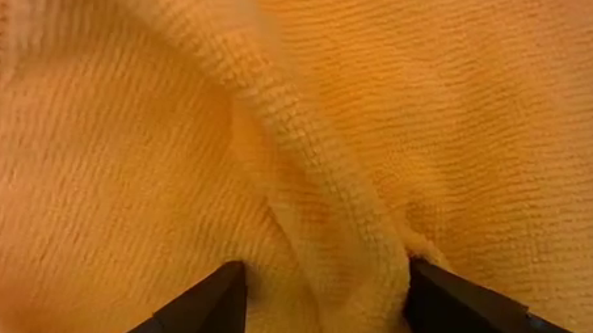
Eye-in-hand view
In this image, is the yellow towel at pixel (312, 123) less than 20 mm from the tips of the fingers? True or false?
false

